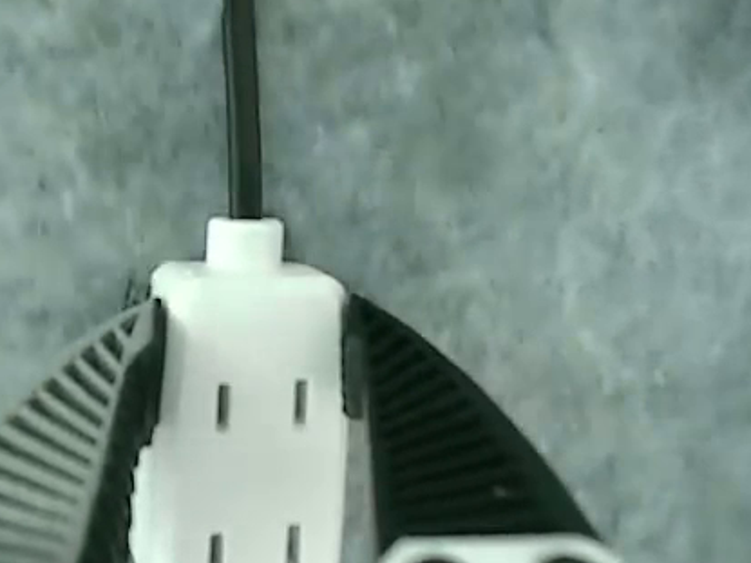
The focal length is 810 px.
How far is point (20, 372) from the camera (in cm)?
12.5
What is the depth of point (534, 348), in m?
0.141
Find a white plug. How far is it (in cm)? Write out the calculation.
Location: (237, 507)
Edge pixels: (162, 414), (347, 424)
Apparent span = √((347 - 162)² + (424 - 414)²) = 185 px
Real span ≈ 2.8 cm
Depth = focal length × real span / apparent span = 810 × 2.8 / 185 = 12.3 cm
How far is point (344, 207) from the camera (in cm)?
13.0
